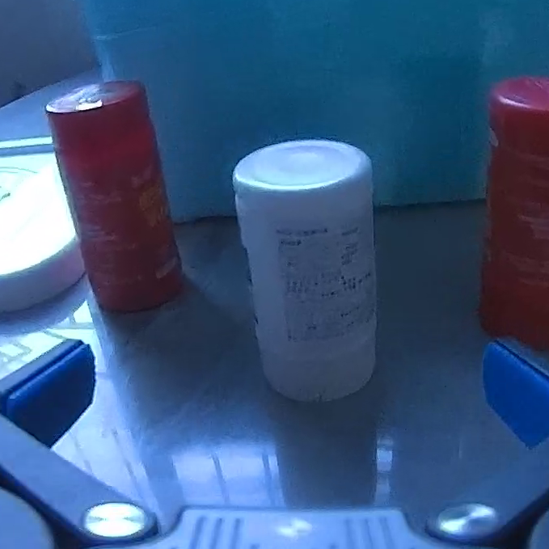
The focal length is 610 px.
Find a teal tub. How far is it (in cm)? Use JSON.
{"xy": [373, 31], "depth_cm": 29.7}
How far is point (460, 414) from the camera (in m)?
0.209
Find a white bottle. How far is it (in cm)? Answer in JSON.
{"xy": [306, 192], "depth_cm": 18.7}
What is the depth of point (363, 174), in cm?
19.4
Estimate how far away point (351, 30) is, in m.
0.297
